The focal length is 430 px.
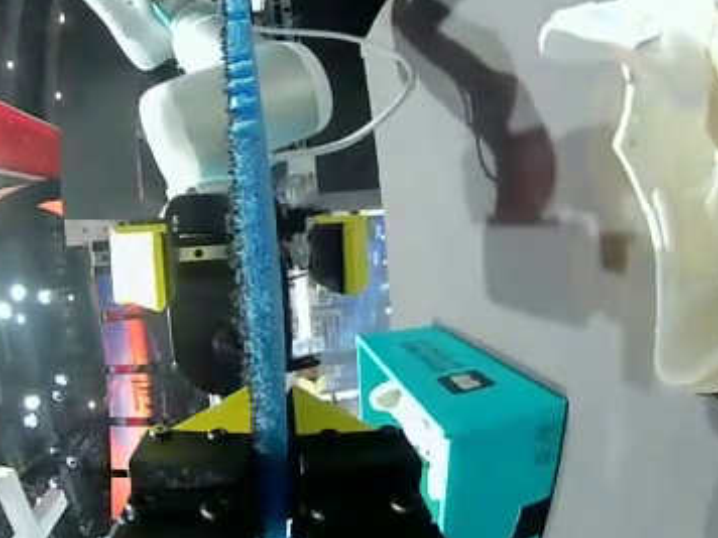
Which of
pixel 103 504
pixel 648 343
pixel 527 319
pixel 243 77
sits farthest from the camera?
pixel 103 504

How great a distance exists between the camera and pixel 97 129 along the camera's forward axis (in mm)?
2020

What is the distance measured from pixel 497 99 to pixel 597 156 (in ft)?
0.58

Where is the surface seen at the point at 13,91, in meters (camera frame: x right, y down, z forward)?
(-4.381, -2.244, 3.785)

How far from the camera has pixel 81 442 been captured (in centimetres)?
526.1

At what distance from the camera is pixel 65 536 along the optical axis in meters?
4.38

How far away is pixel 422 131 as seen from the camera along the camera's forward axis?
691 millimetres

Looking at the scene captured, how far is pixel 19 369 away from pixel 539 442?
6.09 m

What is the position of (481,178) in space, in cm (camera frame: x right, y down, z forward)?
(15.9, -11.3, 52.7)

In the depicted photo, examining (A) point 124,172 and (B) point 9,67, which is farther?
(B) point 9,67

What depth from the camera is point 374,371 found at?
2.270ft

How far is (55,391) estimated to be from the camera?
15.946 ft

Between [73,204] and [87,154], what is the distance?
1.001ft

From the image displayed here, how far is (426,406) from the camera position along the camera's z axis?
427 mm

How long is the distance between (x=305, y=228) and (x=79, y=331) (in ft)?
22.39

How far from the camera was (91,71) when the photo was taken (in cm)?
198.9

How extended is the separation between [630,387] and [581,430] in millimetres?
86

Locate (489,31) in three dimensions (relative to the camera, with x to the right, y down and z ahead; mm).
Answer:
(163, -272, 430)

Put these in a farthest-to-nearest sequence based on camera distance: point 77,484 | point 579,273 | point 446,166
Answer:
point 77,484 → point 446,166 → point 579,273

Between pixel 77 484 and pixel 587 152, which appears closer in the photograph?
pixel 587 152

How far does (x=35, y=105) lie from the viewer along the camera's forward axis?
421.2 cm

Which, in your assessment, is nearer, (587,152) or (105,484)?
(587,152)

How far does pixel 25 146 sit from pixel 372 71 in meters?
4.88
